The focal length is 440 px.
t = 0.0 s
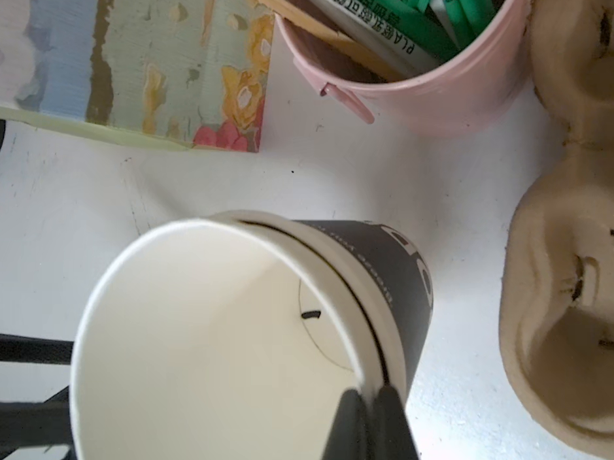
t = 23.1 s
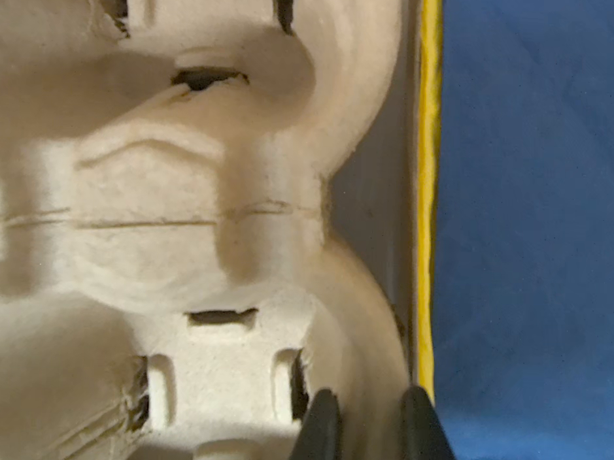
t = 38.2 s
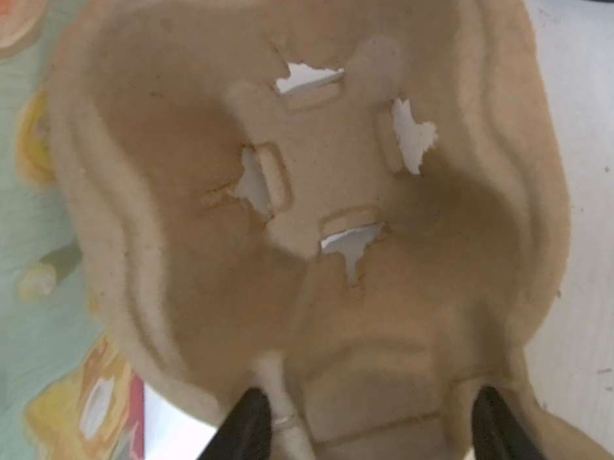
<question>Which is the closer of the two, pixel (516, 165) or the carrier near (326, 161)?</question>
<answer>That's pixel (516, 165).</answer>
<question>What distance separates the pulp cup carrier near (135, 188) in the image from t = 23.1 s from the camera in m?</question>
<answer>Somewhere near 0.090m.</answer>
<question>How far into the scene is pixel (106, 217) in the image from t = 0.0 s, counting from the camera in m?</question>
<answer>That's 0.373m.</answer>
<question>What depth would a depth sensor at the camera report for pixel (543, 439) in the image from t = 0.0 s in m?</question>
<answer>0.226m.</answer>
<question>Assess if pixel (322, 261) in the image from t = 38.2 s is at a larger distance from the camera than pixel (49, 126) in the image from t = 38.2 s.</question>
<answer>yes</answer>
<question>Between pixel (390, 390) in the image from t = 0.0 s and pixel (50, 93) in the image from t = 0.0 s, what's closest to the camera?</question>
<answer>I'd say pixel (390, 390) in the image from t = 0.0 s.</answer>
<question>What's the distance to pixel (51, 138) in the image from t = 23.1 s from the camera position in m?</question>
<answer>The camera is 0.098m from pixel (51, 138) in the image from t = 23.1 s.</answer>
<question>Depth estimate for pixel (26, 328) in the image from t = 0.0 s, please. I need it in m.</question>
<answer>The depth is 0.420m.</answer>
